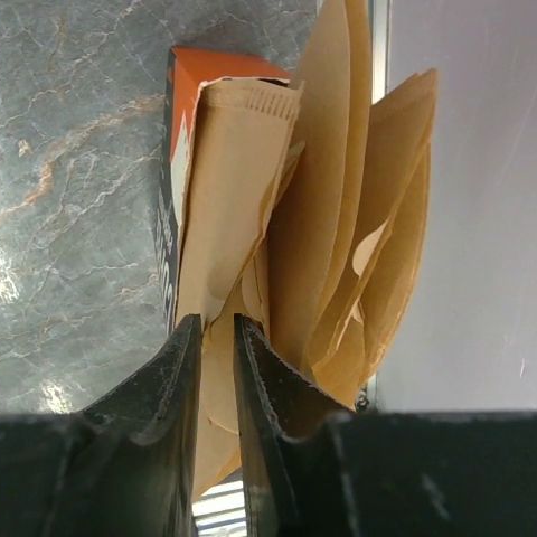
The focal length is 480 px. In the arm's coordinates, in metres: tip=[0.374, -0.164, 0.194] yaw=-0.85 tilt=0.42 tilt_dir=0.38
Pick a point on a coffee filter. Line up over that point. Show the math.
Coffee filter: pixel (237, 190)
Where the gripper would land: (176, 166)
Gap right in the image ~ 0.008 m
Gap up in the image ~ 0.039 m, after correcting for the viewing angle (in raw pixels, the point is below the landing spot)
Image right, in the arm's axes = (cos(yaw), sin(yaw)) = (cos(-0.85), sin(-0.85)) = (0.660, -0.751)
Image up, in the arm's axes = (-sin(yaw), cos(yaw)) = (0.751, 0.660)
Move = gap right * image right + gap up * image up = 0.008 * (0.660, -0.751) + 0.039 * (0.751, 0.660) = (0.035, 0.020) m
Goal = tip + move = (0.374, -0.164) + (0.035, 0.020) = (0.409, -0.144) m
Length of the move = sqrt(0.035**2 + 0.020**2) = 0.040 m
Lined up already (within 0.02 m)? 0.040 >= 0.02, so no
